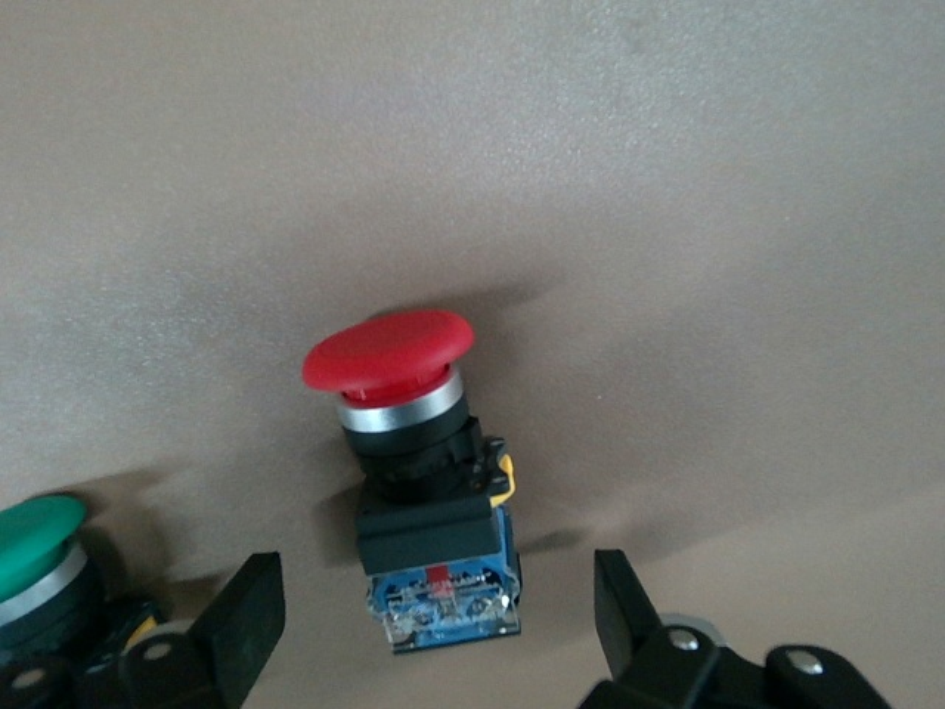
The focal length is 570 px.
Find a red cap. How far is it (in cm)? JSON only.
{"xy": [392, 358], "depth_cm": 12.7}
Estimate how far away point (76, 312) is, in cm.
14.6
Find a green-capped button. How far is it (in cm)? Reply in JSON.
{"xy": [37, 525], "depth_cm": 14.5}
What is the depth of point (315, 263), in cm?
14.3
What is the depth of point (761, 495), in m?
0.16
